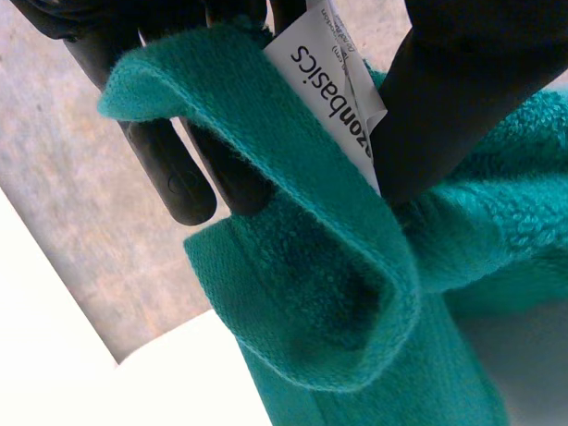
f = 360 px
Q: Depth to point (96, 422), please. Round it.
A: 51 cm
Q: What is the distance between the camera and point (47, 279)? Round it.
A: 63 cm
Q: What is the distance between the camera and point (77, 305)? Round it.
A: 67 cm
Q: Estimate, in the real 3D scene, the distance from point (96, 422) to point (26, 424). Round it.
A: 10 cm
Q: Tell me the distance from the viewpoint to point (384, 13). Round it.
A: 71 cm
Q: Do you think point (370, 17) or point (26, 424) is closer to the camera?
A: point (26, 424)
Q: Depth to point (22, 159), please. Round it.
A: 63 cm
